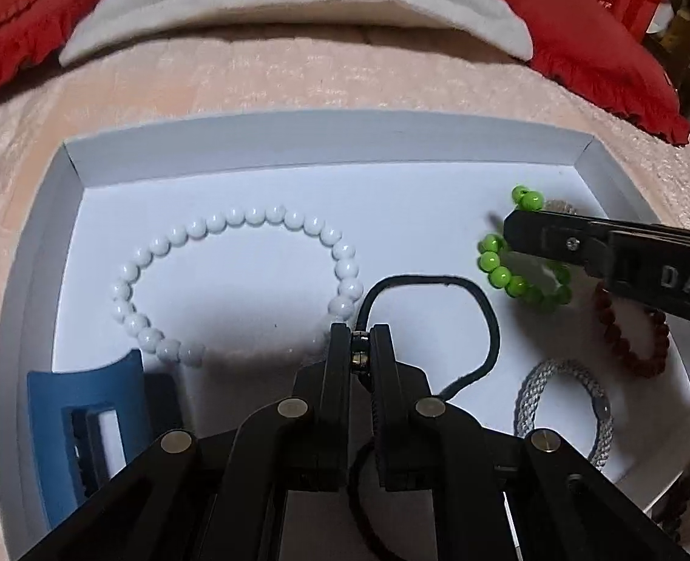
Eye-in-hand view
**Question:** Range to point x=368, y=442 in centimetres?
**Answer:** 12.3

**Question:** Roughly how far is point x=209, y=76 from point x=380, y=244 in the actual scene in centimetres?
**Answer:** 17.8

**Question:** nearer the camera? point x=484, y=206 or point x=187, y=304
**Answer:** point x=187, y=304

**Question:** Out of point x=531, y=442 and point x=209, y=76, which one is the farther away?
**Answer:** point x=209, y=76

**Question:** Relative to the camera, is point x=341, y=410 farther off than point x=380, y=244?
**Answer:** no

